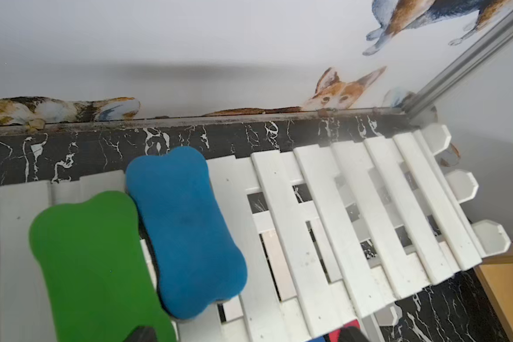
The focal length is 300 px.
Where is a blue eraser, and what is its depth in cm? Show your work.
Pixel: (201, 262)
Opposite edges: (164, 155), (210, 303)
Apparent size = √((210 − 164)² + (303 − 155)²) = 155 px
True size ≈ 6.6 cm
Depth = focal length × true size ÷ apparent size = 300 × 6.6 ÷ 155 = 12.8 cm
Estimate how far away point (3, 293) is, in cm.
11.5
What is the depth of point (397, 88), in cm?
65.1
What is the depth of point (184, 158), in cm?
14.4
